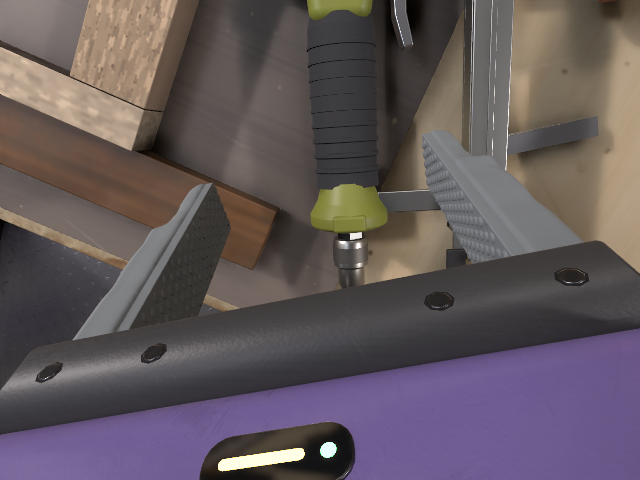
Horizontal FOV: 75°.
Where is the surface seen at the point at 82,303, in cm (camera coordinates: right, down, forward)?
(-57.1, 15.3, 100.3)

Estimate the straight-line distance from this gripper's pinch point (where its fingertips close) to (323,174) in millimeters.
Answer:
75

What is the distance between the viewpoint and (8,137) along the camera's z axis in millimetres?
283

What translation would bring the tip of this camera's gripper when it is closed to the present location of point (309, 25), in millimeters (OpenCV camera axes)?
(-6, -99, 57)

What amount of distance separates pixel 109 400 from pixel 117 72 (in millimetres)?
248

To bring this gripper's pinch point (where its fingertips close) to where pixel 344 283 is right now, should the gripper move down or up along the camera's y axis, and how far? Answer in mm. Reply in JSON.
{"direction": "down", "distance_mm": 54}

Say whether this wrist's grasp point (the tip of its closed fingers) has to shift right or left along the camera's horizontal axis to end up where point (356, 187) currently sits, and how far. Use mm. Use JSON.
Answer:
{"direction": "right", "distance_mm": 22}

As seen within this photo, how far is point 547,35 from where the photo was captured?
28.5 centimetres

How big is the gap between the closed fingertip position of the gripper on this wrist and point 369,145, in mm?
80

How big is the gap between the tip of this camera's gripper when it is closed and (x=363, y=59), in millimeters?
97

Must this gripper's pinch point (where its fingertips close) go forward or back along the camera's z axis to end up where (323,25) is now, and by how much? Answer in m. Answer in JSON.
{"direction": "forward", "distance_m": 0.049}

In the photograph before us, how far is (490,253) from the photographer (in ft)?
0.34

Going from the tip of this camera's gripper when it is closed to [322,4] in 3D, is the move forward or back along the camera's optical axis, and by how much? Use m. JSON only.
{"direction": "forward", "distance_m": 0.045}

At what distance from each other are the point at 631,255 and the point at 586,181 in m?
0.07

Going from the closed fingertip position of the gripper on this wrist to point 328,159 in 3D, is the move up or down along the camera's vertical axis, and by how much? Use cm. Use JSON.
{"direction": "up", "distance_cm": 2.4}

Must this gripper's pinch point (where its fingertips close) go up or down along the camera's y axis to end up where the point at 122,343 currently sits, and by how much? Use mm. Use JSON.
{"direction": "down", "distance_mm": 44}

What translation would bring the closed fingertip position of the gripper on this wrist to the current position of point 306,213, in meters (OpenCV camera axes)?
(-0.010, 0.006, 0.120)

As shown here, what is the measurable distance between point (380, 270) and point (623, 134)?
199 millimetres

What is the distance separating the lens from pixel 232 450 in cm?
5.2

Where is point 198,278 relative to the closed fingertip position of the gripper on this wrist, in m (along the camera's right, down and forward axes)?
(-0.043, 0.038, -0.038)
